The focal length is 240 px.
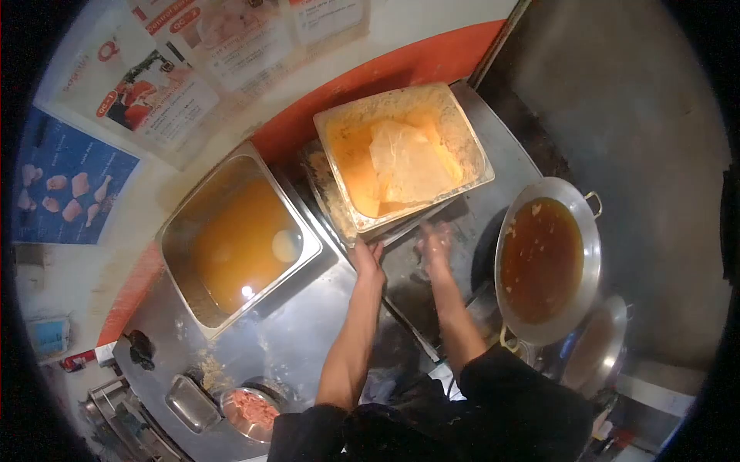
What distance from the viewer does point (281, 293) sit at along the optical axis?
0.503 metres

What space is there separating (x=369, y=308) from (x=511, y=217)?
16.93 inches

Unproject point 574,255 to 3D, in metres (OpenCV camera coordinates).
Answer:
(0.646, 0.098, 0.569)

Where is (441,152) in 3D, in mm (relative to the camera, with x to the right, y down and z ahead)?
(178, -200, 611)

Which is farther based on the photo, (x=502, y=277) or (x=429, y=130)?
(x=429, y=130)

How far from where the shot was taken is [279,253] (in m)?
0.466

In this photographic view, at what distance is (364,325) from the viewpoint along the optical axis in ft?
1.287

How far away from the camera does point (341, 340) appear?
1.192 ft

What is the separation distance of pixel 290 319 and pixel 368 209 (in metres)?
0.322

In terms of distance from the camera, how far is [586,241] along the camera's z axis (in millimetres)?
559

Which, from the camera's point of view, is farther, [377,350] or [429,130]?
[429,130]

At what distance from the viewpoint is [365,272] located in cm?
45.6

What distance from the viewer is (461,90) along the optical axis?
0.842 m

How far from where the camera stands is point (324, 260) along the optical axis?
515 mm

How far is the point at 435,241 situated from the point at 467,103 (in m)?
0.674

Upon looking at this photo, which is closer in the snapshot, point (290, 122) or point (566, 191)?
point (290, 122)

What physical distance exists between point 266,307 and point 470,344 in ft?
1.492

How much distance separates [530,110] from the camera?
0.793m

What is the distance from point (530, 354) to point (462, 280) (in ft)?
1.552

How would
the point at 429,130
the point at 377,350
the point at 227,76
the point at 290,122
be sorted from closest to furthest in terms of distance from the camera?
the point at 227,76, the point at 290,122, the point at 377,350, the point at 429,130

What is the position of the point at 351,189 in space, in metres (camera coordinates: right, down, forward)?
(-0.059, -0.087, 0.570)

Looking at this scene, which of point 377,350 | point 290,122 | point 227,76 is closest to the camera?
point 227,76

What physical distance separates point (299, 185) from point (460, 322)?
464 millimetres
